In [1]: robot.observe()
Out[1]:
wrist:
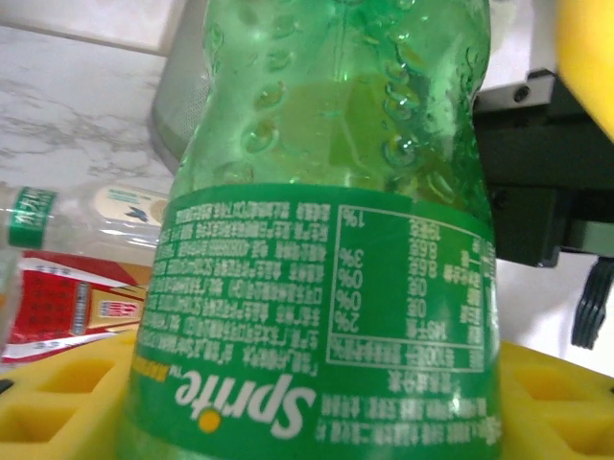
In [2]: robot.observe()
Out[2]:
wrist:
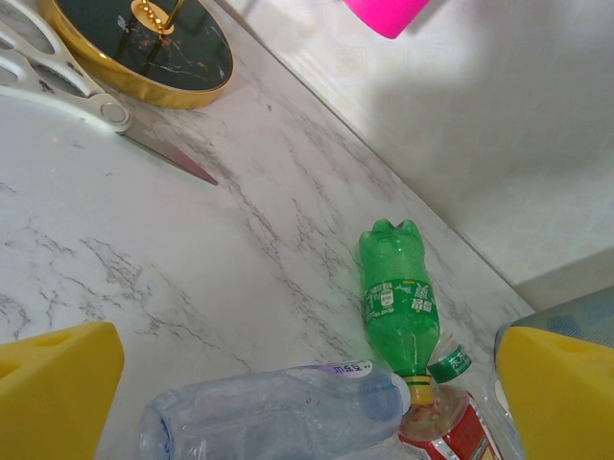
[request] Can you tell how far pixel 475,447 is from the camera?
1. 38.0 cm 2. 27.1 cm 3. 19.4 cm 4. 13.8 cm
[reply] 2
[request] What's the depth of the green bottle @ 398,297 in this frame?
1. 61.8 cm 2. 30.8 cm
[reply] 2
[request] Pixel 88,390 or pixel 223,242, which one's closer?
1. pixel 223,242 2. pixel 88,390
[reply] 2
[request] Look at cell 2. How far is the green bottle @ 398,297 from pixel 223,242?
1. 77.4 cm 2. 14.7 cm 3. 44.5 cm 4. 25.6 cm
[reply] 2
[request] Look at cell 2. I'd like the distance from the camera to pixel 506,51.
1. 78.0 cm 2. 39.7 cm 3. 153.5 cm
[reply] 2
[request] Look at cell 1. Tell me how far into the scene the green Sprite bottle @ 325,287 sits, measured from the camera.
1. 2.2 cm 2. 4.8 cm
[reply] 2
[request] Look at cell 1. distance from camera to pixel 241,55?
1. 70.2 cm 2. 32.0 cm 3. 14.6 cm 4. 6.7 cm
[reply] 4
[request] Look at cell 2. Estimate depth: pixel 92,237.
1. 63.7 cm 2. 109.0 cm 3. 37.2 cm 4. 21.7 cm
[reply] 4
